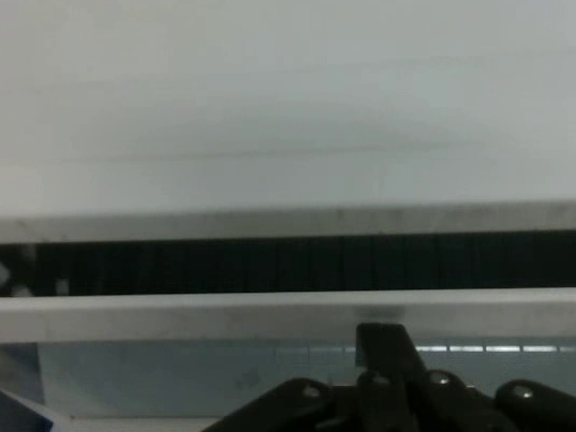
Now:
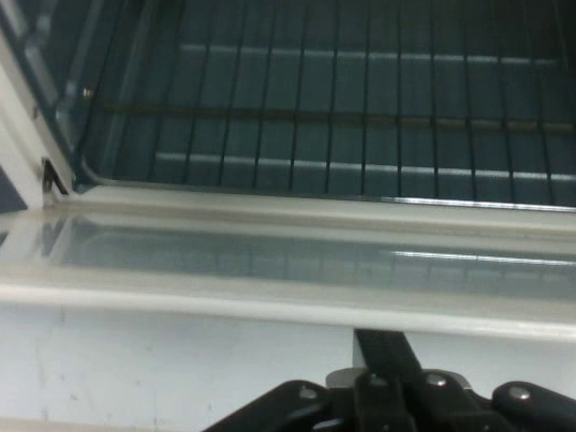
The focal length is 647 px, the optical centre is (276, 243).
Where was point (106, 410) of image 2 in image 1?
out of view
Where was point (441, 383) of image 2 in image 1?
on the gripper
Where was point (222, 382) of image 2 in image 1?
out of view
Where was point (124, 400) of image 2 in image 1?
out of view
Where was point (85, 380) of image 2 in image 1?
out of view
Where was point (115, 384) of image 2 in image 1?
out of view
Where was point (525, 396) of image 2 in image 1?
on the gripper
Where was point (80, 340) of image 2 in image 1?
out of view
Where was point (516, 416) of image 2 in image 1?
on the gripper
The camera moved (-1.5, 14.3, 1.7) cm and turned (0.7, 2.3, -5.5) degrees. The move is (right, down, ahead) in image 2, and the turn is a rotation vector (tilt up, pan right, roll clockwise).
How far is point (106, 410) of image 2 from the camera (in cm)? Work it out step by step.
Match in image 1: out of view, so can't triangulate
Estimated depth ≈ 37.7 cm
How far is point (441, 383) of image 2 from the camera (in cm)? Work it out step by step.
Match in image 1: it moves with the camera, so can't triangulate
Estimated depth ≈ 13.9 cm
